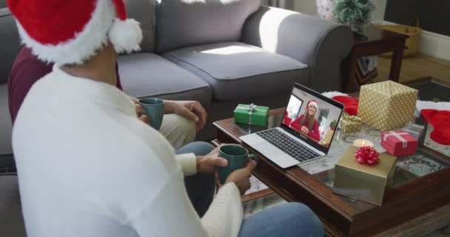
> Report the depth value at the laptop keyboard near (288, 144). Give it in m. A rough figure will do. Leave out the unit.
2.6
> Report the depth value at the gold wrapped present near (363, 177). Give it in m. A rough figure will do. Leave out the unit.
2.2
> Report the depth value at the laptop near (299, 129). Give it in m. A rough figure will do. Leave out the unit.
2.6
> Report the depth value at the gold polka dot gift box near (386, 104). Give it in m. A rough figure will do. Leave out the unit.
2.6
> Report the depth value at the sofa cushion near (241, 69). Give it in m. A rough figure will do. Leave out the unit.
3.4
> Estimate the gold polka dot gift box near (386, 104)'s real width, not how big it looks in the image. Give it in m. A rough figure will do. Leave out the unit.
0.2
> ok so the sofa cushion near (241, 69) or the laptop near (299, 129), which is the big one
sofa cushion
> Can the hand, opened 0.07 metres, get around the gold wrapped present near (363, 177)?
No
